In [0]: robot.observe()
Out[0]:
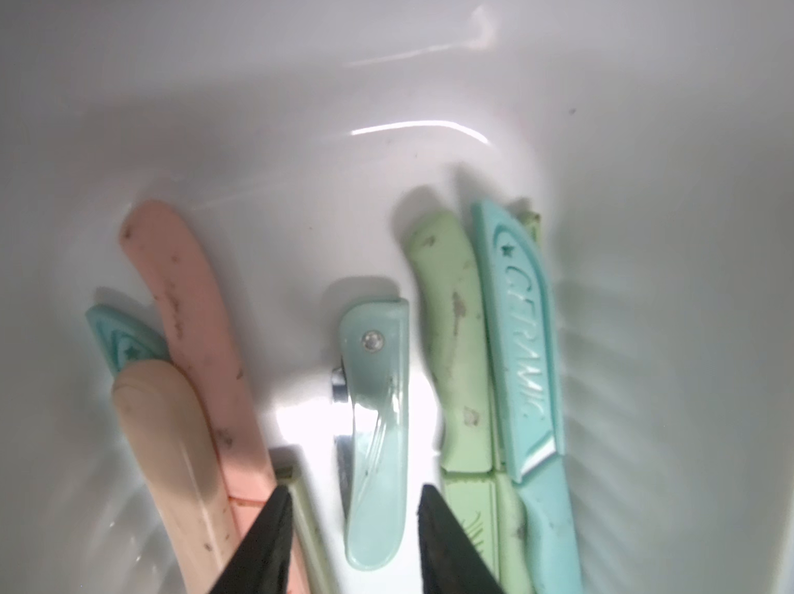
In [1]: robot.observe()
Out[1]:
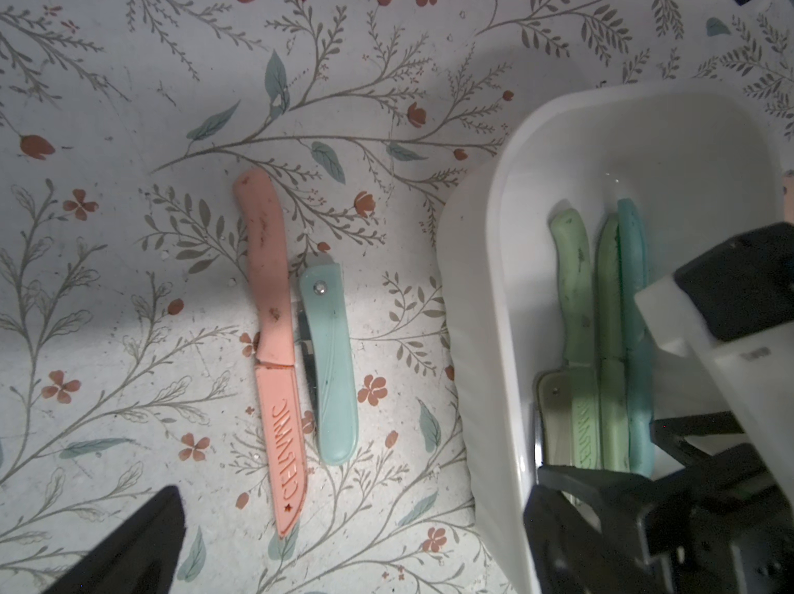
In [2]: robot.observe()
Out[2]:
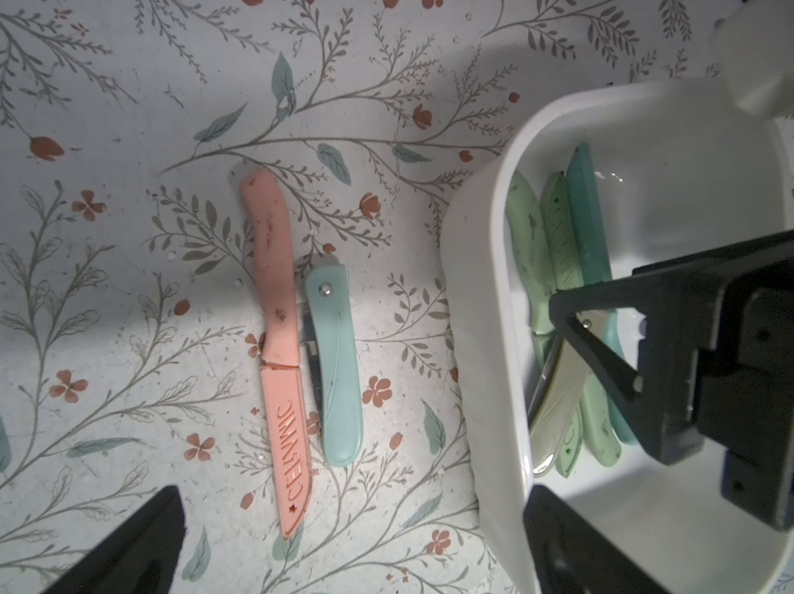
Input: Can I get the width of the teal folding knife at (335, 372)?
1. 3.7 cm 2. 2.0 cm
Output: 2. 2.0 cm
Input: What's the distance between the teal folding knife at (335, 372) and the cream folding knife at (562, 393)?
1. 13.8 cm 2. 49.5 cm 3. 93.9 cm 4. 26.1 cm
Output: 1. 13.8 cm
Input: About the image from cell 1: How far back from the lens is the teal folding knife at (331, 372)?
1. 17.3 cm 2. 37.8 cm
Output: 1. 17.3 cm
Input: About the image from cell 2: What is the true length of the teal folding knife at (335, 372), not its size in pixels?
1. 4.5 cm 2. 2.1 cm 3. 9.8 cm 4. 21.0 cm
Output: 3. 9.8 cm
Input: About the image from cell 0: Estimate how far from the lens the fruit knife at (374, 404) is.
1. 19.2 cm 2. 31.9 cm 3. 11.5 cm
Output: 3. 11.5 cm
